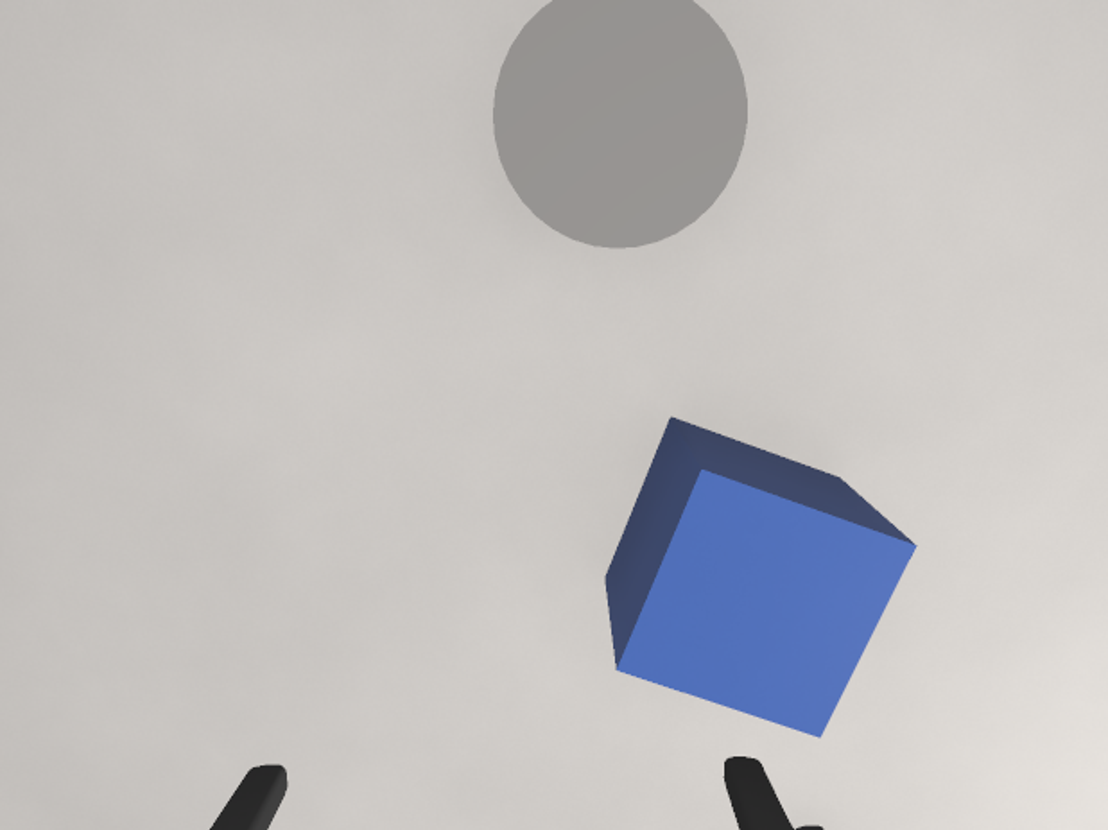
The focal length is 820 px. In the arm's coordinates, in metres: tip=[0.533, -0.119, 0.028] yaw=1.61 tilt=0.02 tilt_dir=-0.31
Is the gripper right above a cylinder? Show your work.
Cylinder: at (619, 117)
Spot straight below the gripper: (522, 602)
Gap right in the picture ≈ 0.022 m
Gap up in the picture ≈ 0.109 m
Picture right, in the arm's axes = (cos(yaw), sin(yaw)) = (cos(1.61), sin(1.61)) = (-0.039, 0.999)
Picture up, in the arm's axes = (-sin(yaw), cos(yaw)) = (-0.999, -0.039)
Move = gap right * picture right + gap up * picture up = 0.022 * (-0.039, 0.999) + 0.109 * (-0.999, -0.039) = (-0.110, 0.018) m
New position = tip + move = (0.533, -0.119) + (-0.110, 0.018) = (0.423, -0.101) m
Length of the move = sqrt((-0.110)^2 + 0.018^2) = 0.111 m
Lined up (within 0.02 m)? 0.111 >= 0.02, so no
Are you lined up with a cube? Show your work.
Cube: at (750, 579)
Spot straight below the gripper: (522, 602)
Gap right in the picture ≈ 0.046 m
Gap up in the picture ≈ 0.024 m
Picture right, in the arm's axes = (cos(yaw), sin(yaw)) = (cos(1.61), sin(1.61)) = (-0.039, 0.999)
Picture up, in the arm's axes = (-sin(yaw), cos(yaw)) = (-0.999, -0.039)
Move = gap right * picture right + gap up * picture up = 0.046 * (-0.039, 0.999) + 0.024 * (-0.999, -0.039) = (-0.026, 0.045) m
New position = tip + move = (0.533, -0.119) + (-0.026, 0.045) = (0.507, -0.074) m
Length of the move = sqrt((-0.026)^2 + 0.045^2) = 0.052 m
Lined up (within 0.02 m)? 0.052 >= 0.02, so no
